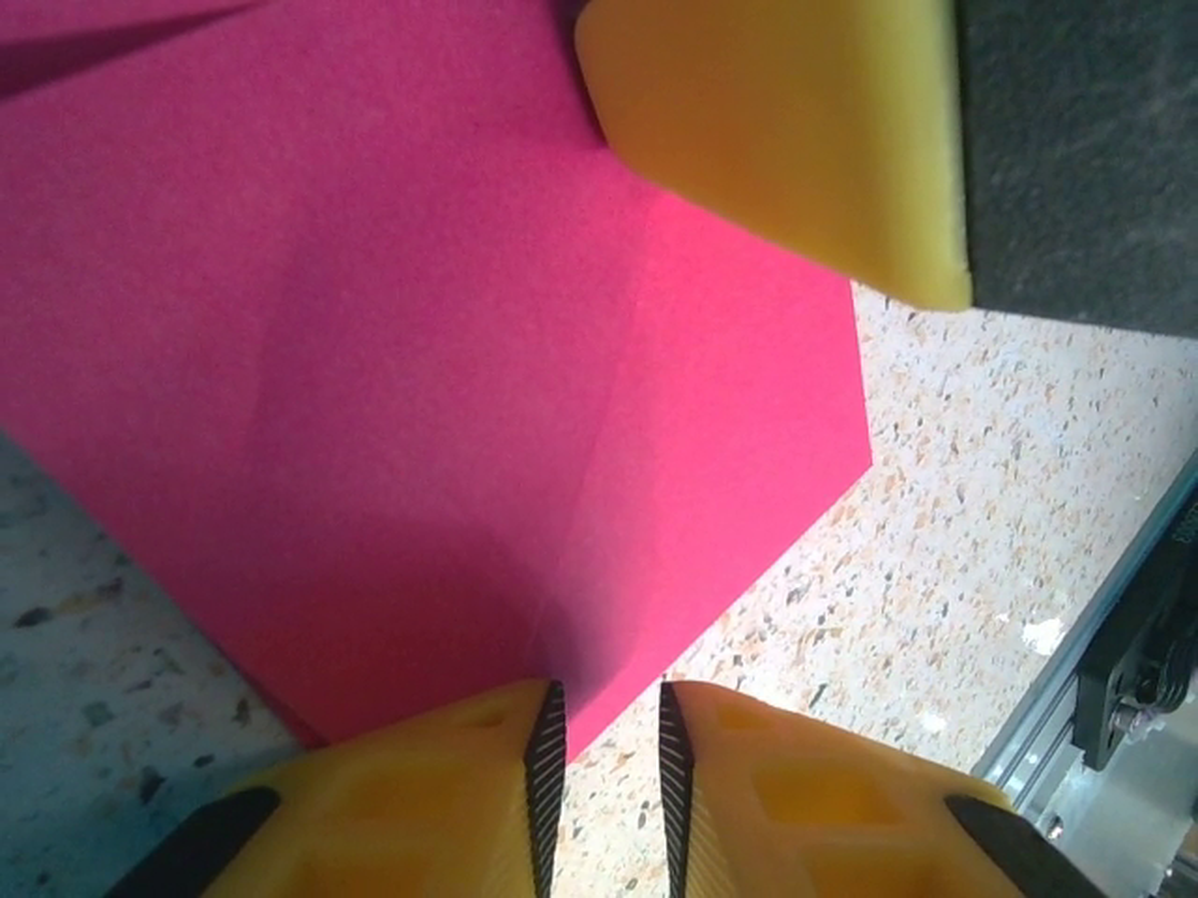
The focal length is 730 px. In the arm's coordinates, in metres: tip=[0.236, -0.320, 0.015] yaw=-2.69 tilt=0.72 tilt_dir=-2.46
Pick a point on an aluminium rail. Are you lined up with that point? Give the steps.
Aluminium rail: at (1026, 756)
Spot straight below the gripper: (581, 693)
Gap right in the picture ≈ 0.194 m
Gap up in the picture ≈ -0.120 m
Picture right, in the arm's axes = (cos(yaw), sin(yaw)) = (cos(-2.69), sin(-2.69)) = (-0.900, -0.436)
Picture up, in the arm's axes = (-sin(yaw), cos(yaw)) = (0.436, -0.900)
Move = gap right × picture right + gap up × picture up = 0.194 × (-0.900, -0.436) + (-0.120) × (0.436, -0.900) = (-0.227, 0.023) m
Target = tip + move = (0.236, -0.320) + (-0.227, 0.023) = (0.009, -0.297) m
Length of the move = √((-0.227)² + 0.023²) = 0.228 m
Lined up (within 0.02 m)? 0.228 ≥ 0.02, so no
